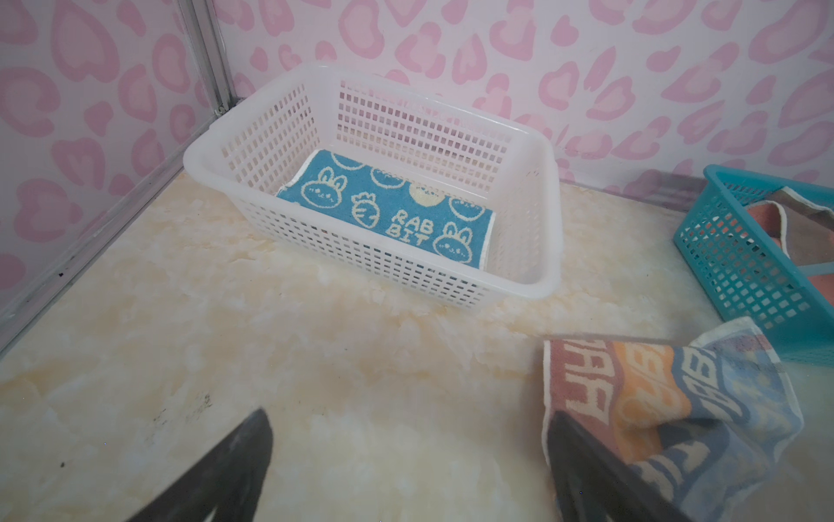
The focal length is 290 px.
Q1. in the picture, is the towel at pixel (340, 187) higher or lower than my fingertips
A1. Higher.

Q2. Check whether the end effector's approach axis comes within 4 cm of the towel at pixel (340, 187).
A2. no

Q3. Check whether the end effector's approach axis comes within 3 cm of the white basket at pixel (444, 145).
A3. no

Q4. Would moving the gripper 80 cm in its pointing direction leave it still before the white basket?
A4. no

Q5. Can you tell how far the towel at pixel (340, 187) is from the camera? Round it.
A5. Around 38 cm.

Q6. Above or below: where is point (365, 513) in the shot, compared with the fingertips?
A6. Below.

